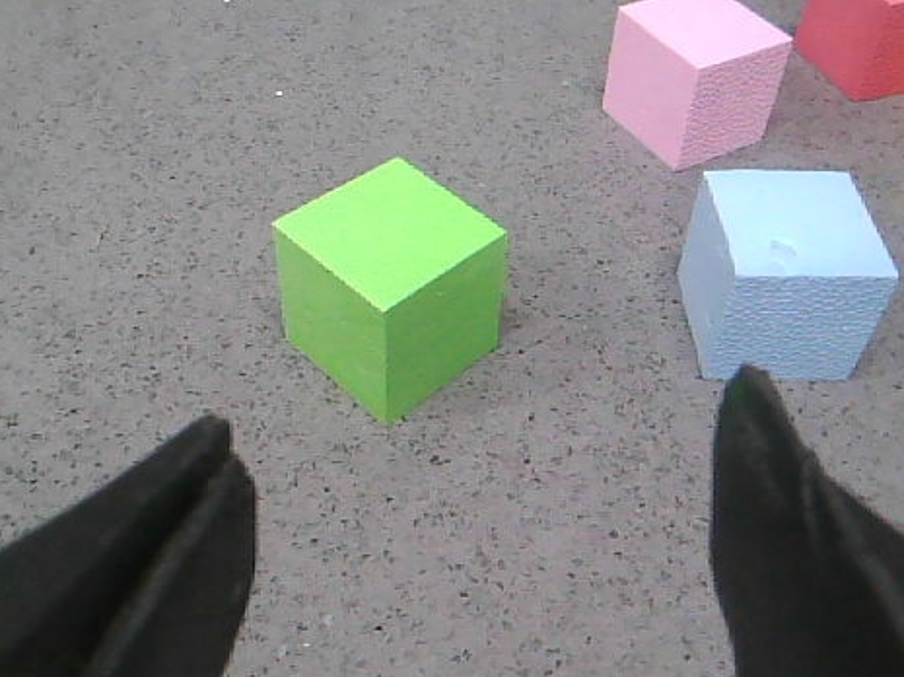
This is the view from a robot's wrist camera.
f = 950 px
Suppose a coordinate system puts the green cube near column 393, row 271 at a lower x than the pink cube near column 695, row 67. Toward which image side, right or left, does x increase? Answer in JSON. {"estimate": "right"}
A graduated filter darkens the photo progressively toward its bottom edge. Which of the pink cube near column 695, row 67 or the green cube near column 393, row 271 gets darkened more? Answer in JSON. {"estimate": "the green cube"}
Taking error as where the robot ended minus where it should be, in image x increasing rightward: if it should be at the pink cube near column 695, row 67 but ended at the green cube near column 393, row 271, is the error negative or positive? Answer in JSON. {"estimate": "negative"}
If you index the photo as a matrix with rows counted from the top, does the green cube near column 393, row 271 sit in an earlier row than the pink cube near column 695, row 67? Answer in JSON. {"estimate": "no"}
